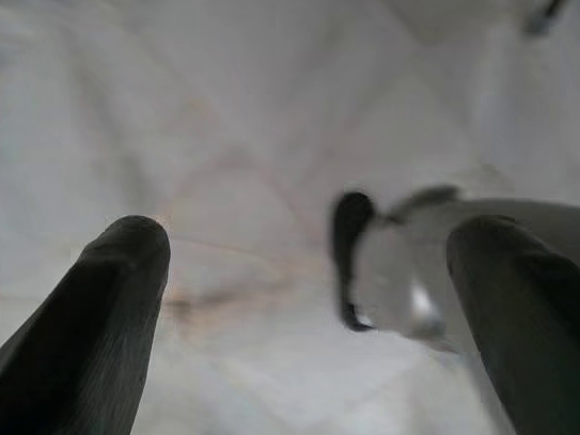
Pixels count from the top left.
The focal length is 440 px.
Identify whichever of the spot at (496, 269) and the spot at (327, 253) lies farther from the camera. The spot at (327, 253) is the farther one.
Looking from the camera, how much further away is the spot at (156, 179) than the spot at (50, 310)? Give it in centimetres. My estimate is 53.2cm.
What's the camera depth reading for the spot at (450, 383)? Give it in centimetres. Maybe 62.4cm.
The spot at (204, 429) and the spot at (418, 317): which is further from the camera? The spot at (204, 429) is deeper.
